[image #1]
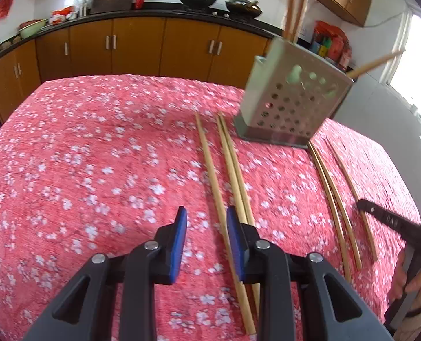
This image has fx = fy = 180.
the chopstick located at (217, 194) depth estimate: 170 mm
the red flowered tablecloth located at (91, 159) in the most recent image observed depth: 161 mm
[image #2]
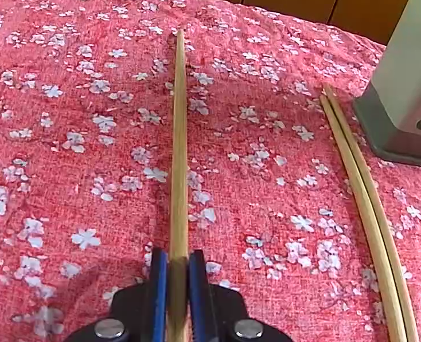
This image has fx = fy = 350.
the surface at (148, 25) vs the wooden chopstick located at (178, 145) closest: the wooden chopstick located at (178, 145)
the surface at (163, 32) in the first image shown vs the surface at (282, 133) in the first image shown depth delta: 678 mm
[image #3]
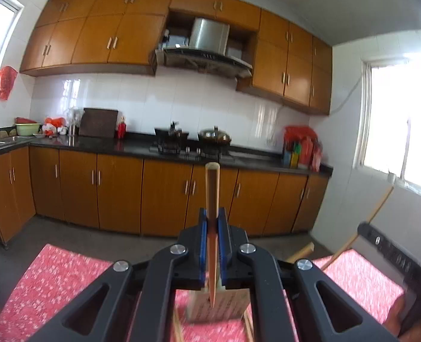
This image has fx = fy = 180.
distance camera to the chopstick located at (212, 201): 103 mm
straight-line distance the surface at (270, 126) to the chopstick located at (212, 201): 2199 mm
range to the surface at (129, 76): 1607 mm
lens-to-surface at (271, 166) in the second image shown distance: 176 mm
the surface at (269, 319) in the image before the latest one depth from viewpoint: 125 mm
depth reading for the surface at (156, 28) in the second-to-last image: 240 mm
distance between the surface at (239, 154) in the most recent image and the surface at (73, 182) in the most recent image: 1678 mm
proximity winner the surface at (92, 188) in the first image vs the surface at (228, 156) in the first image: the surface at (92, 188) in the first image
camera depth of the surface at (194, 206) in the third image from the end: 159 mm
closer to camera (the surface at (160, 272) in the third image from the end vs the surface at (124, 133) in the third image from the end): the surface at (160, 272) in the third image from the end
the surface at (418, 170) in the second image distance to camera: 204 mm
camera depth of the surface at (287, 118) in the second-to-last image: 204 mm
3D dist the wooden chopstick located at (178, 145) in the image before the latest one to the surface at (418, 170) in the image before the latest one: 157 mm
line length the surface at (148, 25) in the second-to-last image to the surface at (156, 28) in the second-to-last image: 10 mm
